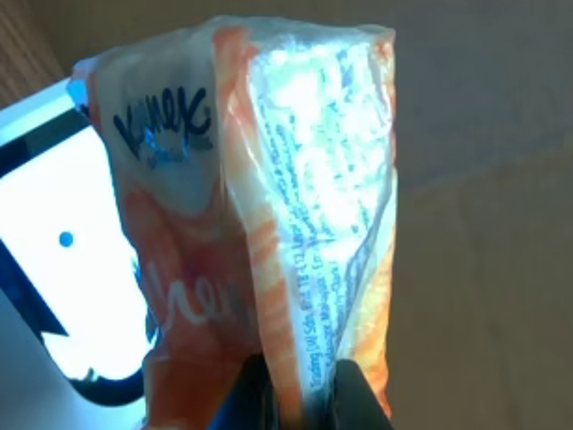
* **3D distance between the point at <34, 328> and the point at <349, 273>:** 9 cm.
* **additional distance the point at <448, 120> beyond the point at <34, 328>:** 10 cm.
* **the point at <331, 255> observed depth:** 9 cm.
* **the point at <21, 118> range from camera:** 15 cm.
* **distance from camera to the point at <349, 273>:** 9 cm.
